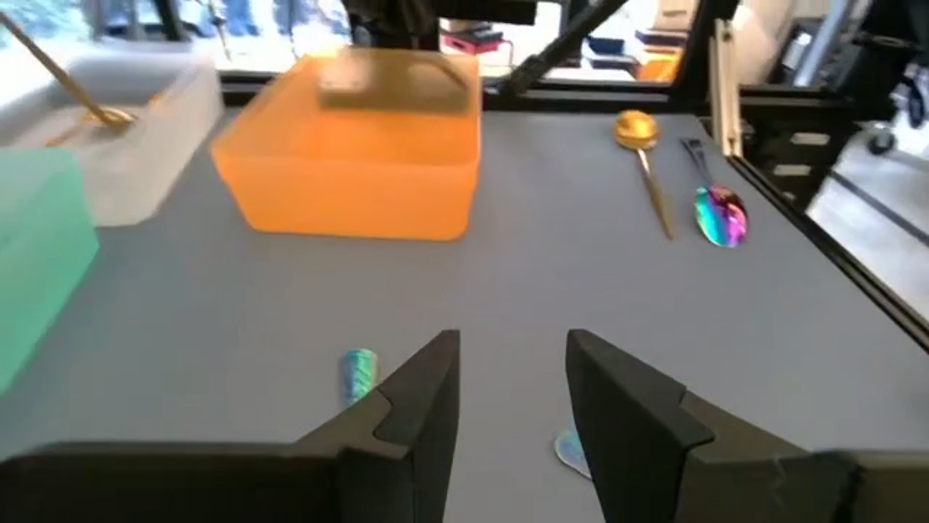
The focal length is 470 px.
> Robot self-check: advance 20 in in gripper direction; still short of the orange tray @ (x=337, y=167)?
No.
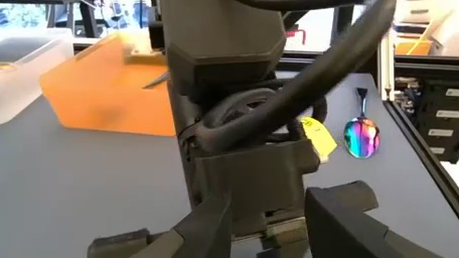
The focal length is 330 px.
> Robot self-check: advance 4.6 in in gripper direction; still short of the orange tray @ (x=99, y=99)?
Yes.
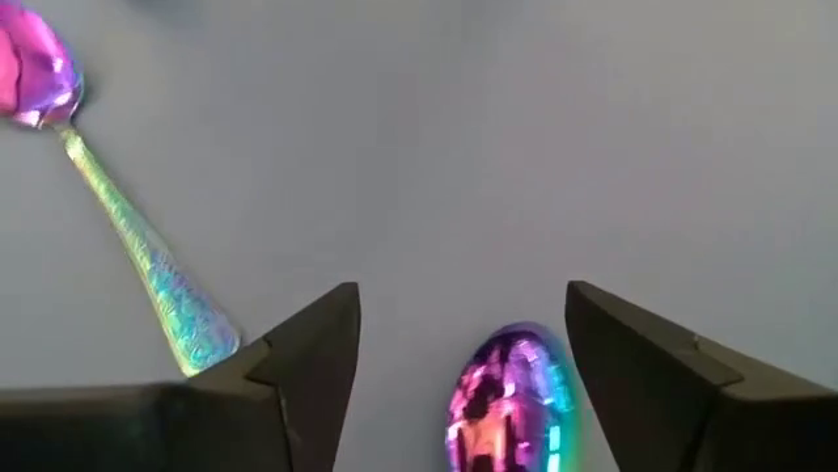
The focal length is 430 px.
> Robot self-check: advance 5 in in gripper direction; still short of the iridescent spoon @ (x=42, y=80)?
No.
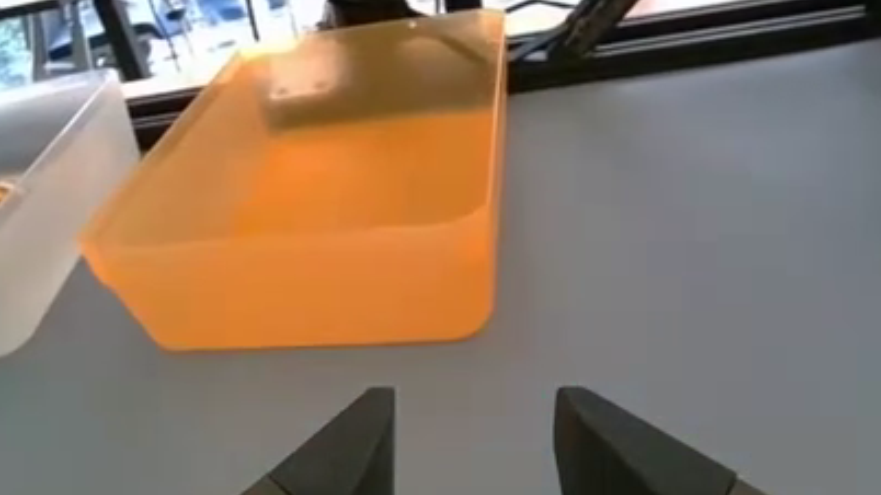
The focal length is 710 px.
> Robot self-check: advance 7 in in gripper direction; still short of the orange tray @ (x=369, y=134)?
Yes.
